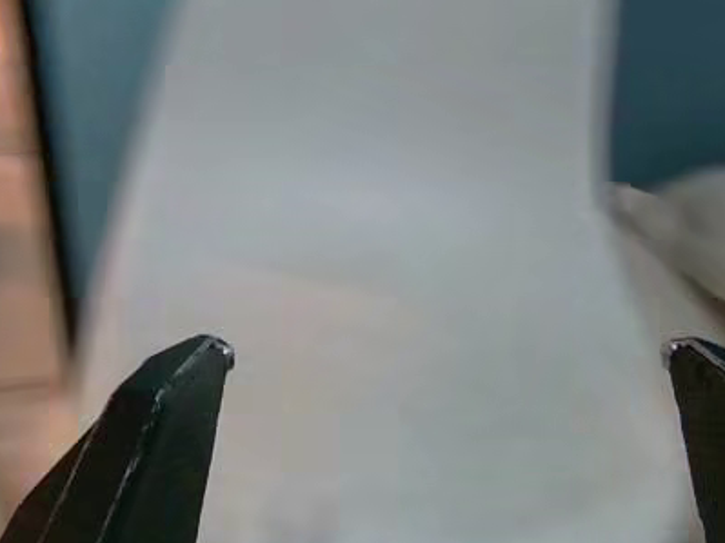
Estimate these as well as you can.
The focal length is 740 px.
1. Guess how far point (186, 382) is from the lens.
10 centimeters
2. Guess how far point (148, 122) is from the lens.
62 centimeters
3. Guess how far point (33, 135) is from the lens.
75 centimeters
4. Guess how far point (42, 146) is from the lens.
75 centimeters
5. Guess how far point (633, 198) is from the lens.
80 centimeters
